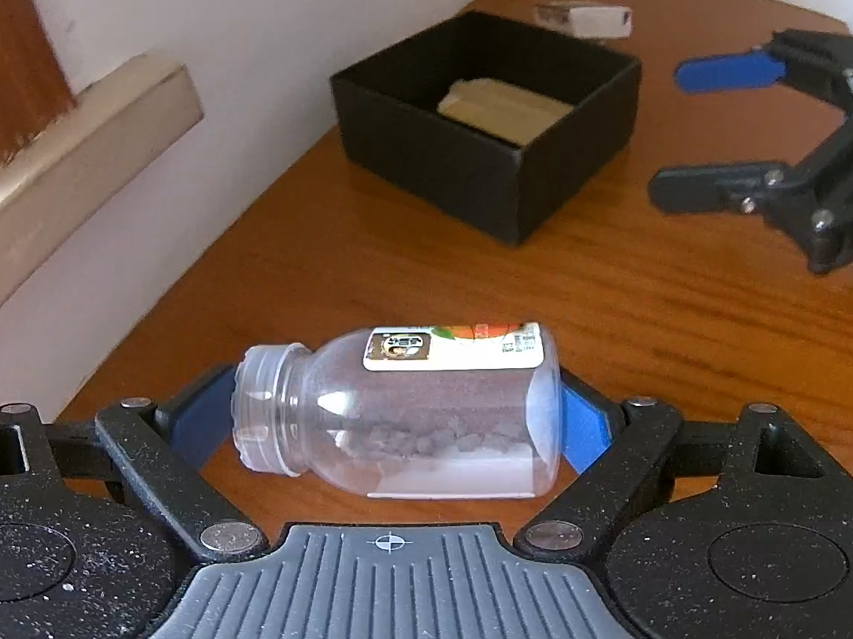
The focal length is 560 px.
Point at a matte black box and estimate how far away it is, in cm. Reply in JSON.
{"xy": [501, 187], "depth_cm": 24.1}
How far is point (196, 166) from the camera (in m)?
0.268
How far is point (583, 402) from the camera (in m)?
0.108
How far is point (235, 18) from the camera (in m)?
0.264
